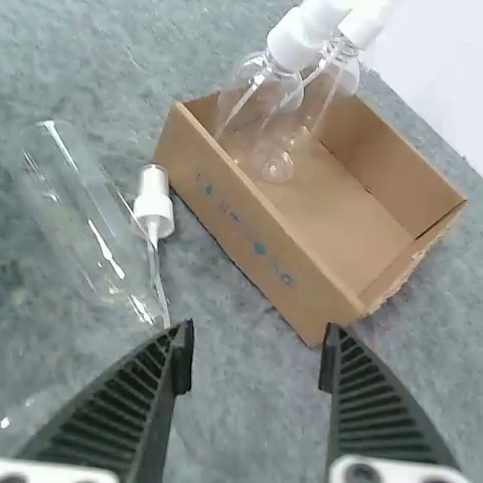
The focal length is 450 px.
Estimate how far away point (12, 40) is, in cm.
32.7
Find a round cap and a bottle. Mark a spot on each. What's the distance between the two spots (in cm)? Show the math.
Round cap: at (291, 45), depth ~ 25.7 cm
Bottle: at (267, 77), depth ~ 28.0 cm
Difference across the image ~ 1.6 cm
Depth difference = 28.0 - 25.7 = 2.3 cm
Distance = sqrt(difference across the image**2 + depth difference**2) = sqrt(1.6**2 + 2.3**2) = 2.8 cm
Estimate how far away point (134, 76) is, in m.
0.356
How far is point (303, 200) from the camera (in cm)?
35.8
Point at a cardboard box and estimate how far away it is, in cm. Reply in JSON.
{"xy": [329, 242], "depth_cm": 34.8}
